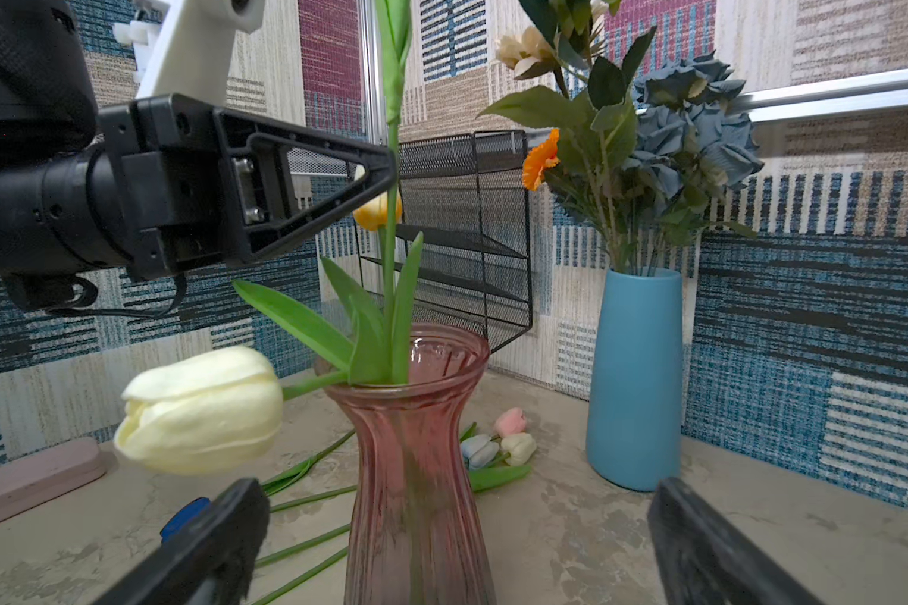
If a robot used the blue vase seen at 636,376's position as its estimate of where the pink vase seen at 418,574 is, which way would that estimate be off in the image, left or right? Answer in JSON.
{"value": "right"}
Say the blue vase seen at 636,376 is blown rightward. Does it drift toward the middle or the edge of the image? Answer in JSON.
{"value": "the edge"}
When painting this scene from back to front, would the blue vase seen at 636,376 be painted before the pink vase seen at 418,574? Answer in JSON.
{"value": "yes"}
